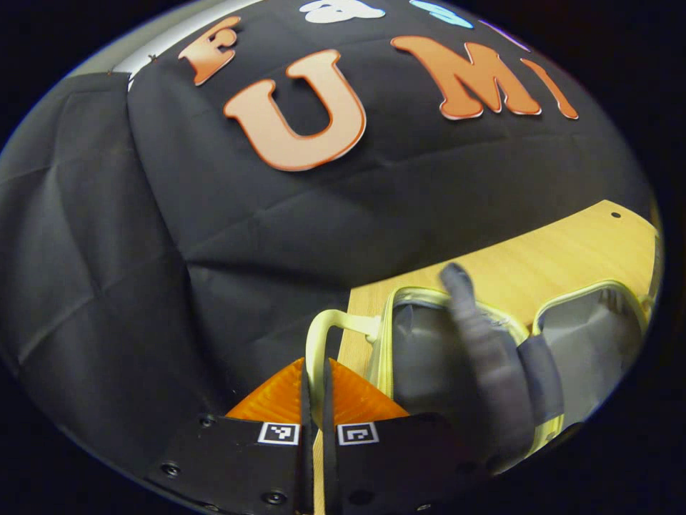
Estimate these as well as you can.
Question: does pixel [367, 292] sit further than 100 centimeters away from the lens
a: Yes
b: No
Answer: b

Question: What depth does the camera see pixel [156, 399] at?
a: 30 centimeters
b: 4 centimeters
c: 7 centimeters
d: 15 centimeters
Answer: a

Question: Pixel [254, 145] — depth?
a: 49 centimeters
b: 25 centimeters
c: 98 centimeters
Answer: a

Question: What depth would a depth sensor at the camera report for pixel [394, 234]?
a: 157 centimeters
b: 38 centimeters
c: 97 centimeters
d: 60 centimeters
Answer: d

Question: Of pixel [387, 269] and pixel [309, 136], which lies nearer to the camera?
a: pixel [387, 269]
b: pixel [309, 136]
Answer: b

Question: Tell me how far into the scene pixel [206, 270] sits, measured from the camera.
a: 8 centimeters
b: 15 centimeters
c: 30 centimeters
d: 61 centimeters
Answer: d

